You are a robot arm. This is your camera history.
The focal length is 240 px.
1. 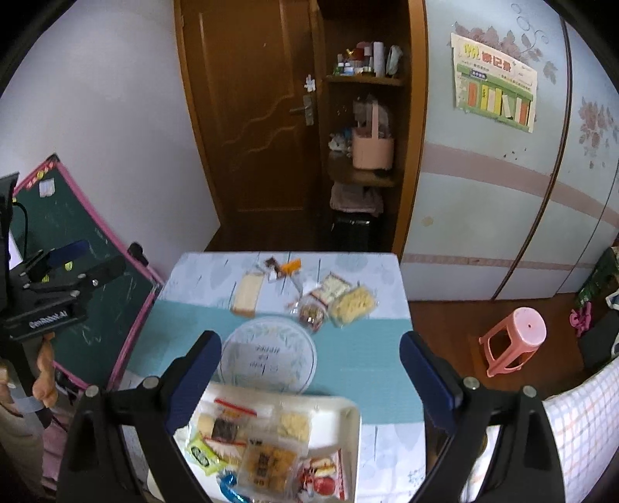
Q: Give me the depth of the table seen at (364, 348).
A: Approx. 44.5 cm.
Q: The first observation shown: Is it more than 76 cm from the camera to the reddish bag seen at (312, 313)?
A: No.
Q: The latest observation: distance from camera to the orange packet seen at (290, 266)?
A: Approx. 60.3 cm.
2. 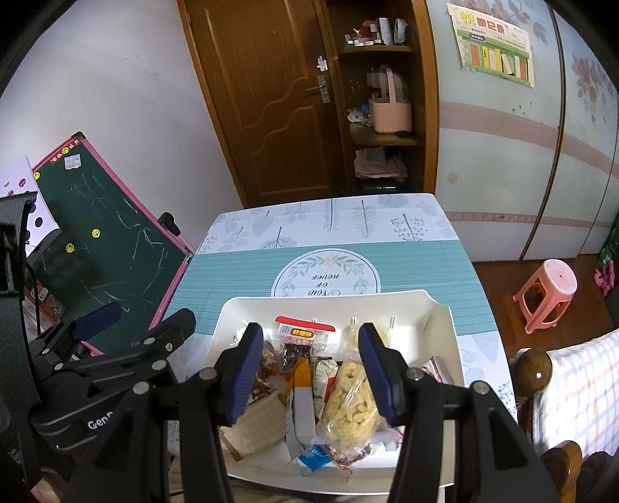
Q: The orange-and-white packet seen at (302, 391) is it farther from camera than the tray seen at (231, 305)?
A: No.
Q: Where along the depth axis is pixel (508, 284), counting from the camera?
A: Approx. 102.7 cm.
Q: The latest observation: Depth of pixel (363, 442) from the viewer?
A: Approx. 18.3 cm.
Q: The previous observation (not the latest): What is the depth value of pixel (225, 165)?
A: Approx. 149.7 cm.
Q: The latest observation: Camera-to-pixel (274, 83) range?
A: Approx. 114.9 cm.
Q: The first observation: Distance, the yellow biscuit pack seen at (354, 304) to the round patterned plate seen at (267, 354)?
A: Approx. 20.9 cm.
